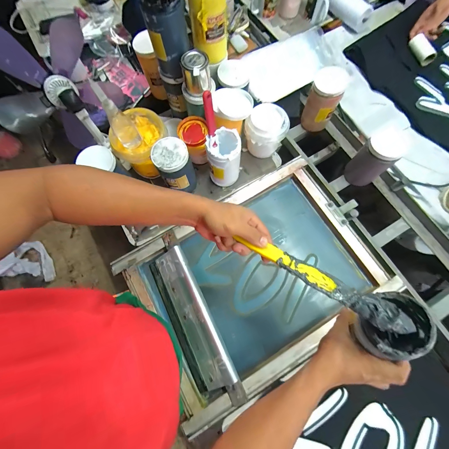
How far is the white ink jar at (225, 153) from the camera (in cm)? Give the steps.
Edge pixels: (223, 126), (223, 187)
Real span ≈ 17.8 cm
Span in the image = 187 − 126 = 61 px
Focal length ≈ 220 px
Depth = focal length × real span ÷ span in the image = 220 × 17.8 ÷ 61 = 64.2 cm
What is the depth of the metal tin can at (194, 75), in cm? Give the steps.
Edge pixels: (192, 49), (200, 96)
Real span ≈ 12.6 cm
Span in the image = √((200 − 192)² + (96 − 49)²) = 48 px
Depth = focal length × real span ÷ span in the image = 220 × 12.6 ÷ 48 = 57.8 cm
